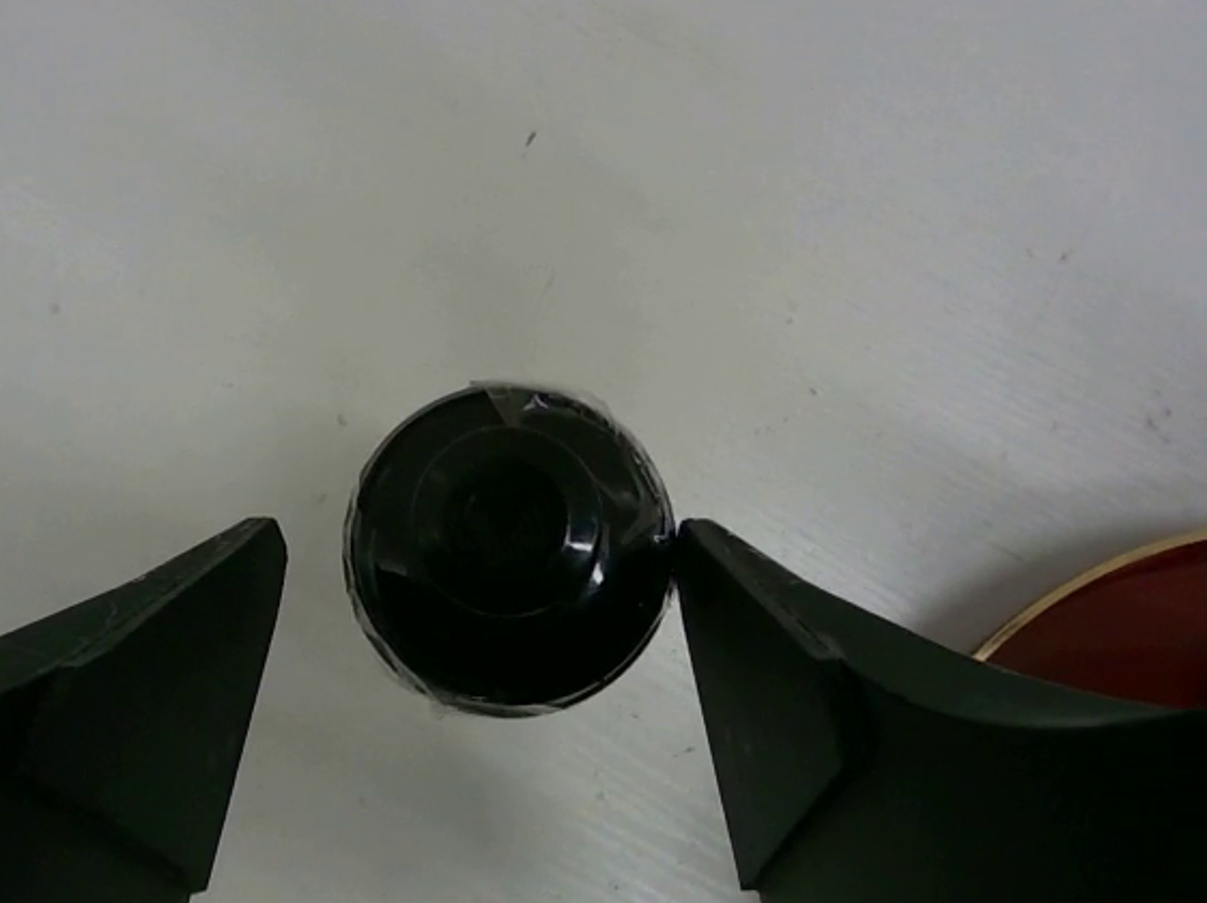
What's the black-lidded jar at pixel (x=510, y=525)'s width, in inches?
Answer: Somewhere near 2.2 in.
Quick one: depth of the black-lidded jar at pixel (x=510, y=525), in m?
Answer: The camera is 0.137 m from the black-lidded jar at pixel (x=510, y=525).
